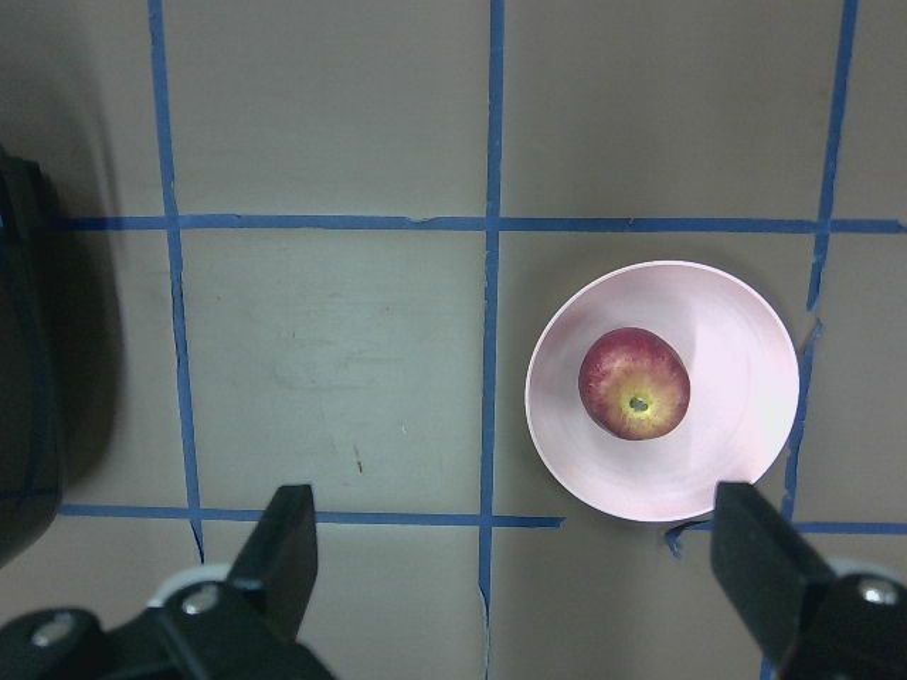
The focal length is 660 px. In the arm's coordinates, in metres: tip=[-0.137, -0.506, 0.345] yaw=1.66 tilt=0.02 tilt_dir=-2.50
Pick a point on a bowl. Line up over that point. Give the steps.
Bowl: pixel (729, 336)
Going straight down, the gripper lands at: (496, 304)
Offset right in the image ≈ 0.171 m
Offset up in the image ≈ -0.026 m
Image right, in the arm's axes = (cos(yaw), sin(yaw)) = (cos(1.66), sin(1.66)) = (-0.089, 0.996)
Image up, in the arm's axes = (-sin(yaw), cos(yaw)) = (-0.996, -0.089)
Move = offset right × image right + offset up × image up = 0.171 × (-0.089, 0.996) + (-0.026) × (-0.996, -0.089) = (0.011, 0.173) m
Goal = tip + move = (-0.137, -0.506) + (0.011, 0.173) = (-0.126, -0.333) m
Length of the move = √(0.011² + 0.173²) = 0.173 m
Lined up to begin with (within 0.02 m)? 0.173 ≥ 0.02, so no
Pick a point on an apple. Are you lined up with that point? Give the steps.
Apple: pixel (634, 378)
Going straight down, the gripper lands at: (496, 304)
Offset right in the image ≈ 0.089 m
Offset up in the image ≈ -0.041 m
Image right, in the arm's axes = (cos(yaw), sin(yaw)) = (cos(1.66), sin(1.66)) = (-0.089, 0.996)
Image up, in the arm's axes = (-sin(yaw), cos(yaw)) = (-0.996, -0.089)
Move = offset right × image right + offset up × image up = 0.089 × (-0.089, 0.996) + (-0.041) × (-0.996, -0.089) = (0.033, 0.092) m
Goal = tip + move = (-0.137, -0.506) + (0.033, 0.092) = (-0.104, -0.414) m
Length of the move = √(0.033² + 0.092²) = 0.098 m
Lined up (within 0.02 m)? 0.098 ≥ 0.02, so no
